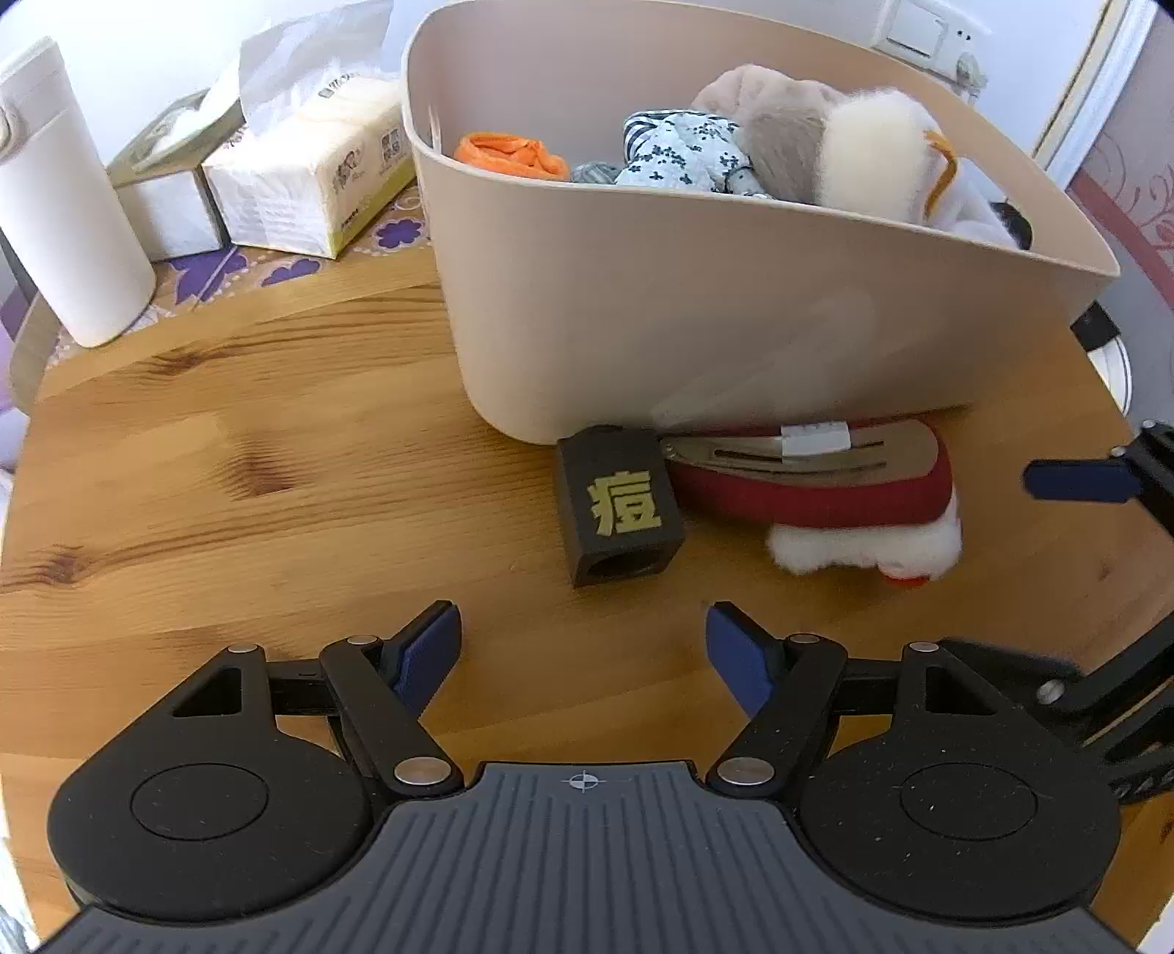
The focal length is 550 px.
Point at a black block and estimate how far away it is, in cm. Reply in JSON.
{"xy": [617, 505], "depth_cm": 16.5}
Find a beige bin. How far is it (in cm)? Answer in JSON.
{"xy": [596, 303], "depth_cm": 12.4}
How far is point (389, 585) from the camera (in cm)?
17.7
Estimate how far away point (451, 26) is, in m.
0.178
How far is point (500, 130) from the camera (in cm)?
24.0
